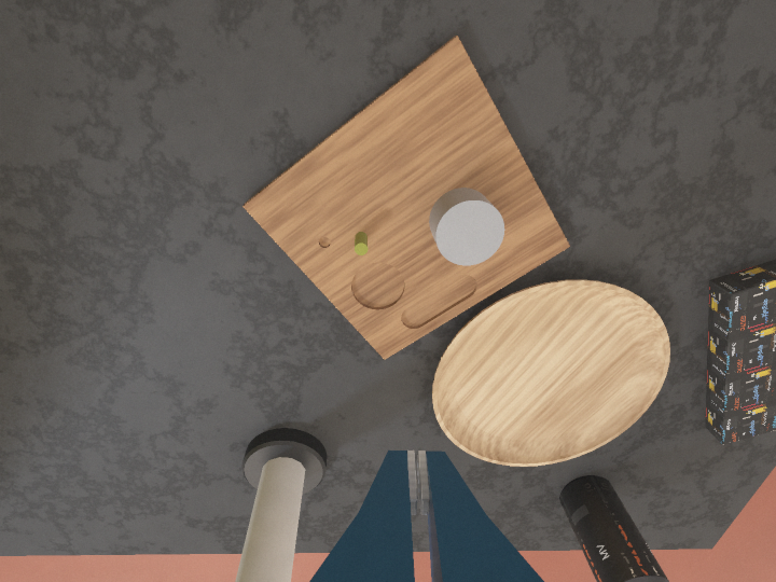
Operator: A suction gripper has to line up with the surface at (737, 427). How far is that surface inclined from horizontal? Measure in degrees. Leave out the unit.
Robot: 0
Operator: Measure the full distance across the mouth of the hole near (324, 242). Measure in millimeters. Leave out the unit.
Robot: 9
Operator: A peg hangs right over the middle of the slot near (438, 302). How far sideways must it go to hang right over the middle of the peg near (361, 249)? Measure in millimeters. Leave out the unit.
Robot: 92
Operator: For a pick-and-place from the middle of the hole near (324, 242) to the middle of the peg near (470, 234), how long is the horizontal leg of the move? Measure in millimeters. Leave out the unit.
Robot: 112
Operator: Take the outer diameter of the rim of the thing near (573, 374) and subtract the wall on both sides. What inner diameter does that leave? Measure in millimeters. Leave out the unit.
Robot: 228
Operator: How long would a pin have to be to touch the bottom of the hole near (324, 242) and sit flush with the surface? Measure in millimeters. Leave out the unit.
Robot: 4
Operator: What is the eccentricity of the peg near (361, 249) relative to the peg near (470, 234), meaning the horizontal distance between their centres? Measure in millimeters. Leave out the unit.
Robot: 82
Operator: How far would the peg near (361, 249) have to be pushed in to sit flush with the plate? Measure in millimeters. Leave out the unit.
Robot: 25
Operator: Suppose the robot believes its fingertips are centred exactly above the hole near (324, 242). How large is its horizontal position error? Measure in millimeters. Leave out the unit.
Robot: 51
